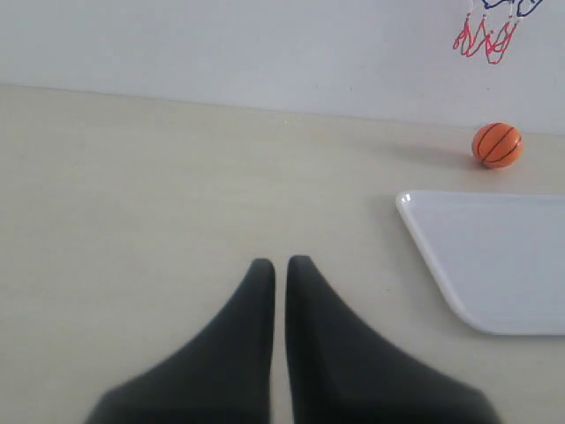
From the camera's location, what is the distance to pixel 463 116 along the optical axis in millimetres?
722

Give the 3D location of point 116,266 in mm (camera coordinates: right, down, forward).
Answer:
(-141, 63, 375)

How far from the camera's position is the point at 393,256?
16.64 inches

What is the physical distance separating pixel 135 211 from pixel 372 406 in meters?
0.415

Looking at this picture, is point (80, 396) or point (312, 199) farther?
point (312, 199)

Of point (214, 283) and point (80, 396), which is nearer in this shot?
point (80, 396)

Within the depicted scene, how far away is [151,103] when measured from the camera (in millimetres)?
678

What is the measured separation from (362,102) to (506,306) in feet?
1.336

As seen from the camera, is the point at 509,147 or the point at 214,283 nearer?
the point at 214,283

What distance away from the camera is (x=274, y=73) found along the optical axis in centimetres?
66.8

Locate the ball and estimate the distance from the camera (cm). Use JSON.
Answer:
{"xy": [497, 144], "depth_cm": 57.6}

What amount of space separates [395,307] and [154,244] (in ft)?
0.731

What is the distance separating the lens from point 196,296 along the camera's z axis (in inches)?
14.04

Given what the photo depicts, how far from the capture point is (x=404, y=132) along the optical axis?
2.279 ft

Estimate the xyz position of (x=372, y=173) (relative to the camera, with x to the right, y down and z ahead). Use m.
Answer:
(0.118, -0.024, 0.561)

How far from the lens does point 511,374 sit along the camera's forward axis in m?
0.324

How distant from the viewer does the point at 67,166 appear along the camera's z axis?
0.492m

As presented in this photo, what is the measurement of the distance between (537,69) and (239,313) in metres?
0.742
